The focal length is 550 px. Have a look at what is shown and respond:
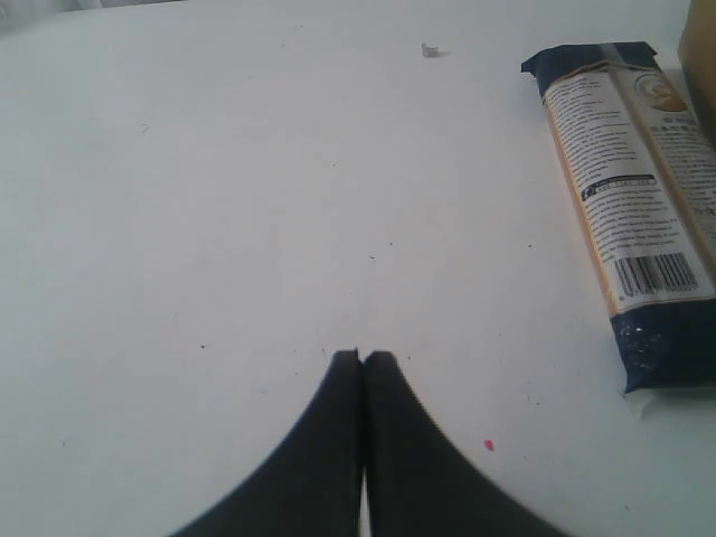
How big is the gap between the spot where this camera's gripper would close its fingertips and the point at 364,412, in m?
0.029

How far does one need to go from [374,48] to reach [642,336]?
1.242 ft

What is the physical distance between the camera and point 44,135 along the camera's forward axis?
0.481 m

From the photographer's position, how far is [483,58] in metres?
0.499

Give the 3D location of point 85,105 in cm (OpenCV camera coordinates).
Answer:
(-24.9, -12.7, 51.1)

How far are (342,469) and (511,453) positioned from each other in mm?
194

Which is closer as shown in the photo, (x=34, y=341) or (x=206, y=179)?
(x=34, y=341)

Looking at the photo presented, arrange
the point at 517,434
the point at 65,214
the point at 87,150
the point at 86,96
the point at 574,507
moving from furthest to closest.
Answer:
the point at 86,96
the point at 87,150
the point at 65,214
the point at 517,434
the point at 574,507

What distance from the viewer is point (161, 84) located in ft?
1.724

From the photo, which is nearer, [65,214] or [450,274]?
[450,274]

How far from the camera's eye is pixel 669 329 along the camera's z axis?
0.254 meters

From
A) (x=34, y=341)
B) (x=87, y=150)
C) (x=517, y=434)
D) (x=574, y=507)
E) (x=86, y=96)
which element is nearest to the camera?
(x=574, y=507)

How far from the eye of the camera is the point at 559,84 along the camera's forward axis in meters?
0.413

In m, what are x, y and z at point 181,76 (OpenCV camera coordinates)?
(-0.167, -0.161, 0.533)

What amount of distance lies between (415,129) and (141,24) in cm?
39.3

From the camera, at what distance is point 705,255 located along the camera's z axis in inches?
11.01

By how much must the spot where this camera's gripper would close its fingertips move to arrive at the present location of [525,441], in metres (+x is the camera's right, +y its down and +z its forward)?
(0.074, 0.056, 0.128)

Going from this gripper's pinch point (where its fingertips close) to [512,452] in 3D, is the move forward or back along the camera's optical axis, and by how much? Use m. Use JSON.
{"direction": "forward", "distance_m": 0.125}

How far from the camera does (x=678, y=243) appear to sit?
28.8 cm

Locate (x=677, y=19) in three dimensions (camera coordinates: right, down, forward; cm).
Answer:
(29.9, -20.8, 51.7)

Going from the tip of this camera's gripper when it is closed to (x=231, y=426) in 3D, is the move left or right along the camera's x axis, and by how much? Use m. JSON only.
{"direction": "left", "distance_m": 0.062}

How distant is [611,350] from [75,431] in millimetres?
268

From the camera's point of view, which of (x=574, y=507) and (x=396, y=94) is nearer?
(x=574, y=507)

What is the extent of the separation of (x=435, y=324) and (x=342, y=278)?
6.4 centimetres

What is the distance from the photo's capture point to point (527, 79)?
18.44 inches

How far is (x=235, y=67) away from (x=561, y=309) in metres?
0.387

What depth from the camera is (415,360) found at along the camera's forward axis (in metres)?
0.282
